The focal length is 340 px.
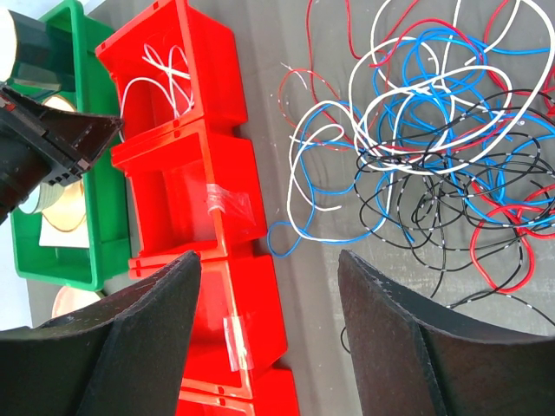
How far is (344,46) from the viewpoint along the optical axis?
0.30 m

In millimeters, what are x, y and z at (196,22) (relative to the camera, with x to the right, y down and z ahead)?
(-73, -171, 305)

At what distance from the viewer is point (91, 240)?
0.43 metres

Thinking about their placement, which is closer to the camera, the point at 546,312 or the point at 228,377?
the point at 546,312

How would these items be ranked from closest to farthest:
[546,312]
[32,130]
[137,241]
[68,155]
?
1. [546,312]
2. [32,130]
3. [68,155]
4. [137,241]

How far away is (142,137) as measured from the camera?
33.2 centimetres

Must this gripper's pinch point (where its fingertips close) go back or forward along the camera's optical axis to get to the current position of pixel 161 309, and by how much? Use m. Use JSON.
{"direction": "back", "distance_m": 0.053}

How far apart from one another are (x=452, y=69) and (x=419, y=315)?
0.24 meters

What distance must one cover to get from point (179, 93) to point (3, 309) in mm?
652

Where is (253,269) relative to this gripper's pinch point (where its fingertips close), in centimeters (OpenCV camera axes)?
(-1.9, 3.5, 17.3)

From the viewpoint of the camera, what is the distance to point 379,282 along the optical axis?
104 millimetres

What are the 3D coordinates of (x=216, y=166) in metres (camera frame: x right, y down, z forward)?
(-0.052, -0.038, 0.292)

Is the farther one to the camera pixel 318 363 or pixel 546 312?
pixel 318 363

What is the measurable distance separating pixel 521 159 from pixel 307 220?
176mm

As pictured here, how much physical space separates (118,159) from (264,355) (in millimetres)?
247

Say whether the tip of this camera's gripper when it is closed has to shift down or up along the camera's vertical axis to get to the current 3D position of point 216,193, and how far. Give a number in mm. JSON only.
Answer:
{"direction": "up", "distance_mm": 35}

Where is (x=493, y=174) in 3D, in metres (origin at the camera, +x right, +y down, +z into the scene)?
(0.156, -0.026, 0.243)

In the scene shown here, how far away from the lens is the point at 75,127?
1.128ft

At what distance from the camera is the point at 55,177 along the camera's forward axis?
33.6cm

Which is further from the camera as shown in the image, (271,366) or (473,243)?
(271,366)

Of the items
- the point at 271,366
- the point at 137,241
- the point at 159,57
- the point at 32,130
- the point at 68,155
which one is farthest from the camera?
the point at 137,241

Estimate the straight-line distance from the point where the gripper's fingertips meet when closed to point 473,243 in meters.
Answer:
0.17

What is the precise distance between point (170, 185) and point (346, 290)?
1.120ft

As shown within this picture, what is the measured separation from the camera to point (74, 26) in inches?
16.28

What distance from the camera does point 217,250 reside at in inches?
11.41

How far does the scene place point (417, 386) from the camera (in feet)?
0.22

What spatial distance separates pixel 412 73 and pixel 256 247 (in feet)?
0.72
